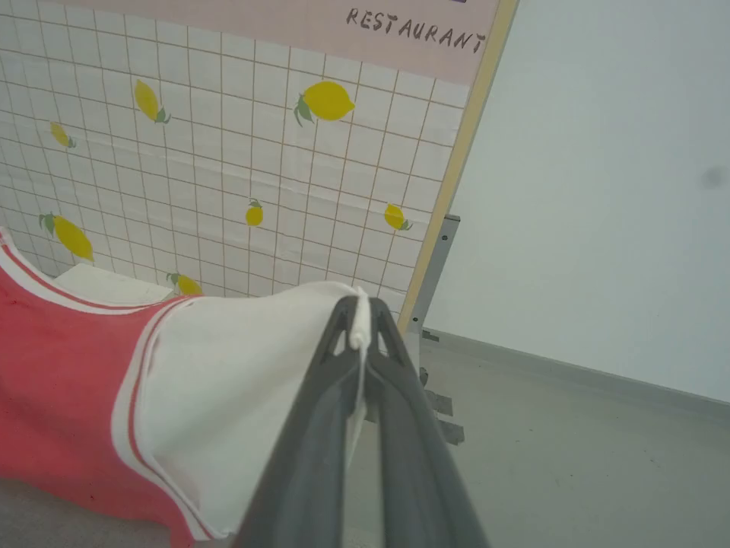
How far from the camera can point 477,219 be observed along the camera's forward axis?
2.517ft

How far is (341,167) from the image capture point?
0.57m

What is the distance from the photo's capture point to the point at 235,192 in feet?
2.02

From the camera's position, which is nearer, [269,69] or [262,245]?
[269,69]

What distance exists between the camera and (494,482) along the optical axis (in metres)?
0.73

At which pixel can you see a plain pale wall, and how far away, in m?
(661,189), 0.684 m

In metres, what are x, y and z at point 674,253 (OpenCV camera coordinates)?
(0.602, -0.039, 0.740)

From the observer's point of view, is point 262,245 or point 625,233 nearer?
point 262,245

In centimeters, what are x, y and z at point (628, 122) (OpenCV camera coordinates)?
(44.4, -25.4, 63.7)

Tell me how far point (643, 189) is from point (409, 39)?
519mm

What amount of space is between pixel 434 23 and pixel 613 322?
0.73 metres

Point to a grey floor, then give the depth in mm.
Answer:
(585,473), 771 mm

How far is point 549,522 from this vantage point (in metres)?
0.67

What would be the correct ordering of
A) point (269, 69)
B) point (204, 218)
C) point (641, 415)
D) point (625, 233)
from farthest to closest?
point (641, 415)
point (625, 233)
point (204, 218)
point (269, 69)

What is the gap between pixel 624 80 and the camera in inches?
23.85

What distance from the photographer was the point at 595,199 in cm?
71.0

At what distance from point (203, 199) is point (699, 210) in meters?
0.89

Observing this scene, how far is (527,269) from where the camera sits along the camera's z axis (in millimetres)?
806

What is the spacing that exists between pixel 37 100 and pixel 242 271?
44.0cm
